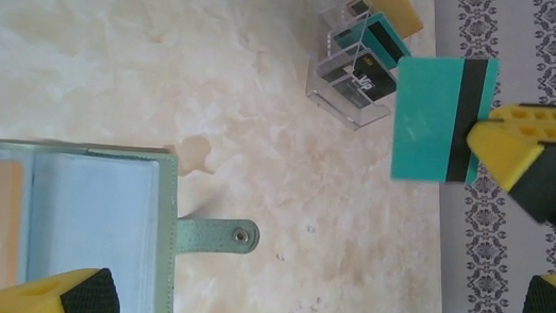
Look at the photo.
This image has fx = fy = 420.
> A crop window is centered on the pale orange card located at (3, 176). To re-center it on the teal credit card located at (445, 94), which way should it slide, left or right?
right
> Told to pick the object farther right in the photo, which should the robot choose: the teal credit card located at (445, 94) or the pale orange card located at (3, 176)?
the teal credit card
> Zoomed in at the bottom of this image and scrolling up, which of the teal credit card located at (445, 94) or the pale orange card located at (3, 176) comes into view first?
the pale orange card
